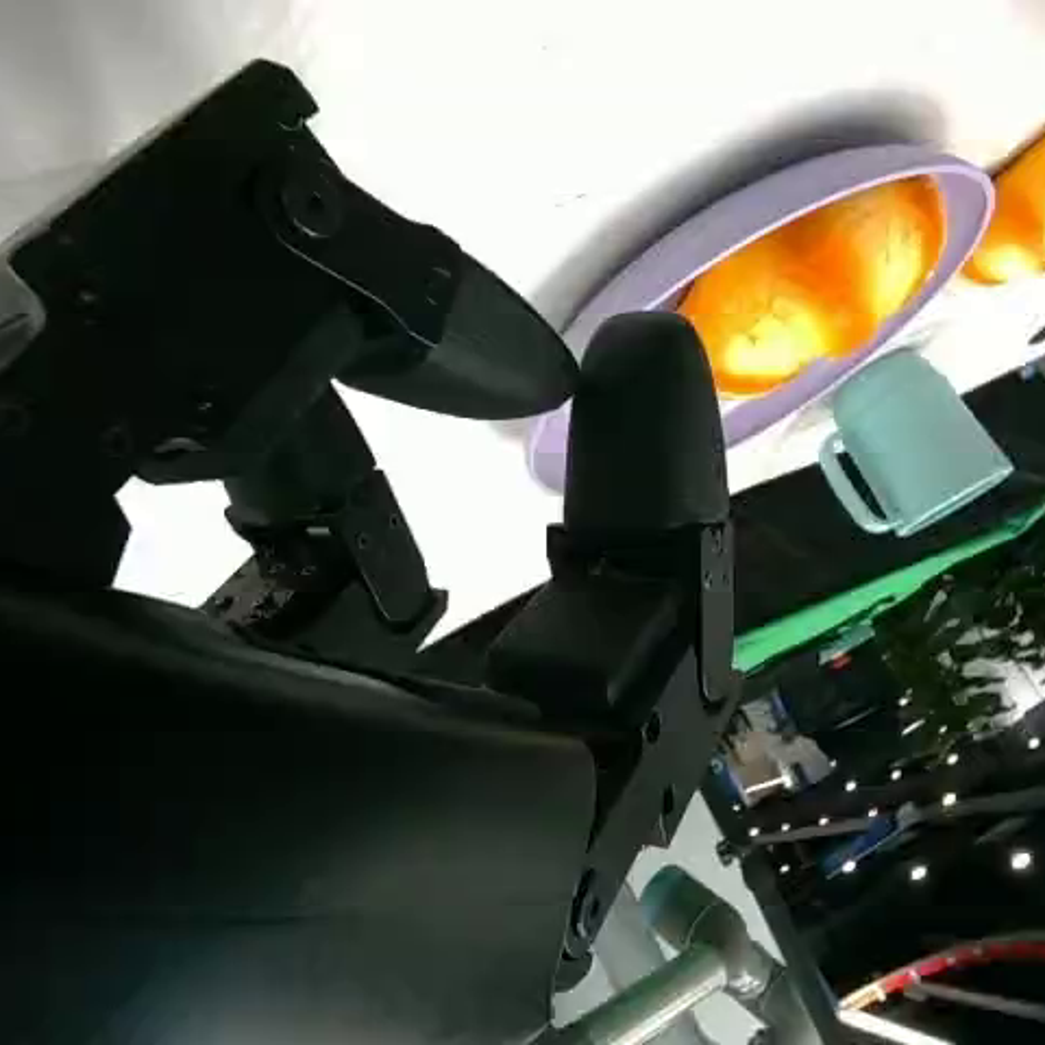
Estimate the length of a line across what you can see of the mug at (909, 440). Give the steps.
True size ≈ 9.2 cm
Endpoints: (837, 495), (962, 401)
Size in the image = √((962 - 837)² + (495 - 401)²) = 156 px
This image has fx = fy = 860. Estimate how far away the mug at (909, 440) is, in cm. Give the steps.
Distance = focal length · true size / size in the image = 860 · 9.2 / 156 = 50.7 cm
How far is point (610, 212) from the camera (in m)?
0.239
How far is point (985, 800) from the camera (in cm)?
358.3
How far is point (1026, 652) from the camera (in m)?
3.560
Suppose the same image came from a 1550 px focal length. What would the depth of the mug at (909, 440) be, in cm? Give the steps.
Distance = focal length · true size / size in the image = 1550 · 9.2 / 156 = 91.4 cm
